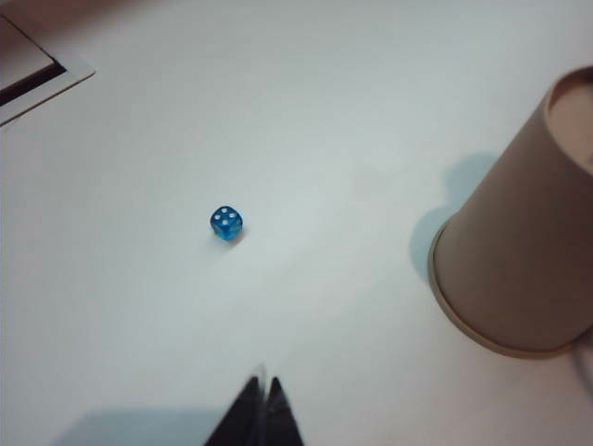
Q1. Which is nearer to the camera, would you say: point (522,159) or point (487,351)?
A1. point (522,159)

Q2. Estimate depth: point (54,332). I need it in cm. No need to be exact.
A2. 18

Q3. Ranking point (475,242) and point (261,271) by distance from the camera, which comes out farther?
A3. point (261,271)

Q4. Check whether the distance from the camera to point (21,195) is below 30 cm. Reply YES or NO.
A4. YES.

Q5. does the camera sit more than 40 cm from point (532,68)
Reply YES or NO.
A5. NO.

